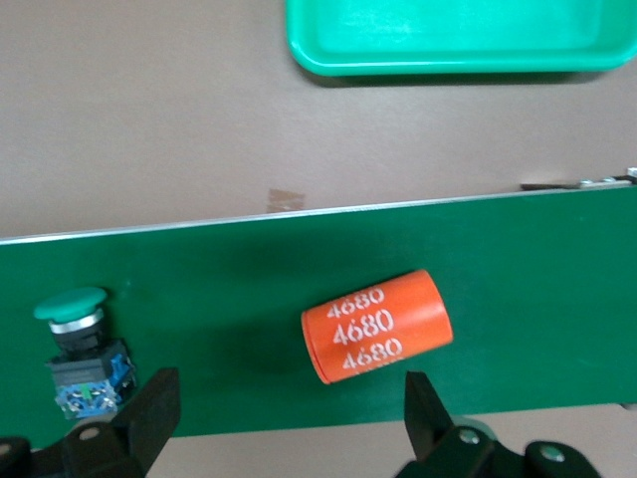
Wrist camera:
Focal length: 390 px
Question: Would you say the orange cylinder @ (377, 326) or the green tray @ (452, 45) is farther from the camera?
Answer: the green tray

Question: what length is the orange cylinder @ (377, 326)
Answer: 8.4 cm

Question: Not the length, the width: how wide is the orange cylinder @ (377, 326)?
Answer: 4.6 cm

